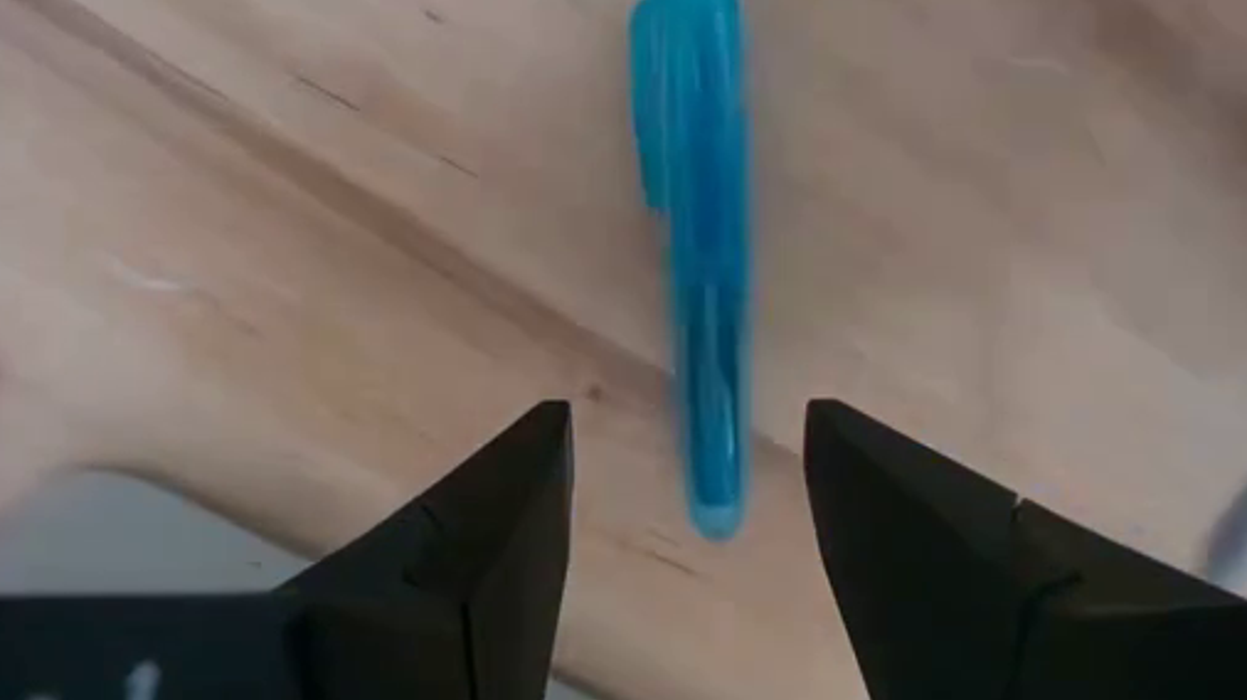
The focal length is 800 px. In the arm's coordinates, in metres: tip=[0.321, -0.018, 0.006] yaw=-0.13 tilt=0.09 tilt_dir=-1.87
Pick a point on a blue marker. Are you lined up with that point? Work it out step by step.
Blue marker: pixel (698, 223)
Going straight down, the gripper lands at: (690, 387)
Offset right in the picture ~ 0.000 m
Offset up in the picture ~ 0.027 m
Picture right, in the arm's axes = (cos(yaw), sin(yaw)) = (cos(-0.13), sin(-0.13)) = (0.992, -0.130)
Picture up, in the arm's axes = (-sin(yaw), cos(yaw)) = (0.130, 0.992)
Move = offset right * picture right + offset up * picture up = 0.000 * (0.992, -0.130) + 0.027 * (0.130, 0.992) = (0.004, 0.027) m
New position = tip + move = (0.321, -0.018) + (0.004, 0.027) = (0.325, 0.009) m
Length of the move = sqrt(0.004**2 + 0.027**2) = 0.027 m
Lined up (within 0.02 m)? 0.027 >= 0.02, so no
